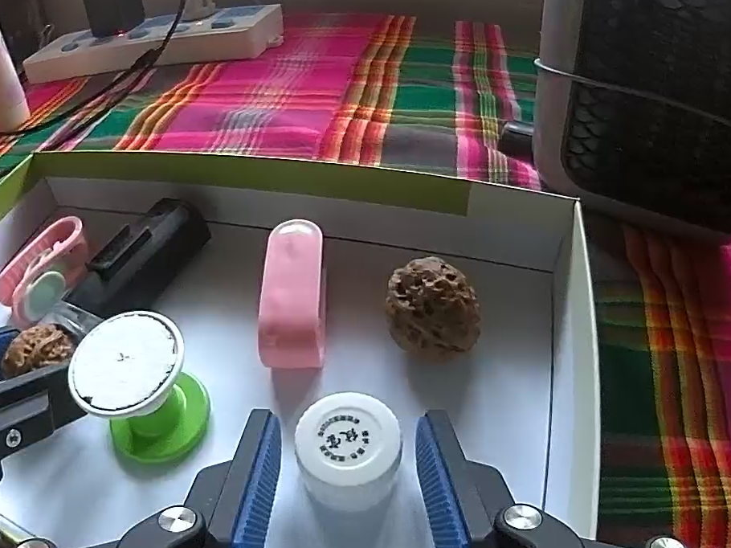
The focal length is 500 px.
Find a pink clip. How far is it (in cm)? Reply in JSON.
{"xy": [59, 252], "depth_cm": 17.3}
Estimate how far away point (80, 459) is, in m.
0.134
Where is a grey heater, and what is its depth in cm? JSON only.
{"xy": [679, 42], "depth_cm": 12.6}
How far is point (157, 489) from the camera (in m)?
0.128
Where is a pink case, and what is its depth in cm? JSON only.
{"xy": [291, 303], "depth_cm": 14.2}
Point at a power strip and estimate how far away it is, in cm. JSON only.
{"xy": [247, 31], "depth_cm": 32.4}
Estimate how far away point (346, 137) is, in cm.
23.9
